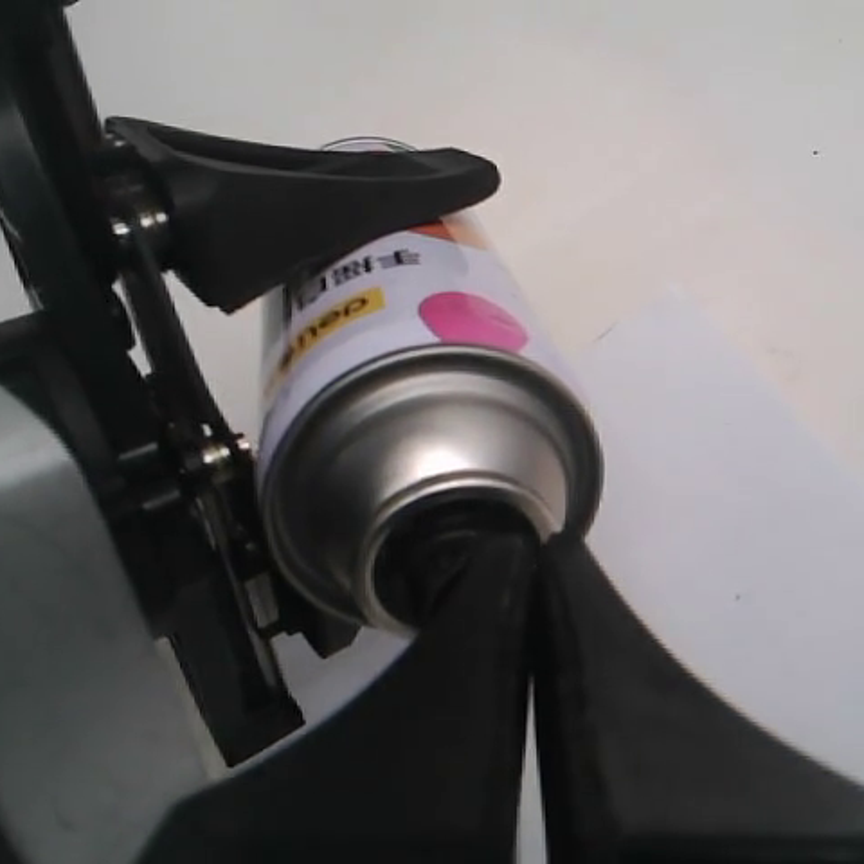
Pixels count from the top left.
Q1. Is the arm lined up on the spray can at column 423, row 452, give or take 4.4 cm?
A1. Yes

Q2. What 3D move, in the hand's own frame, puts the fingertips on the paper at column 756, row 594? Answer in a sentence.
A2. In the end effector's own frame, reaching the paper at column 756, row 594 takes a move of 7.3 cm to the right, 7.9 cm down and 13.3 cm forward.

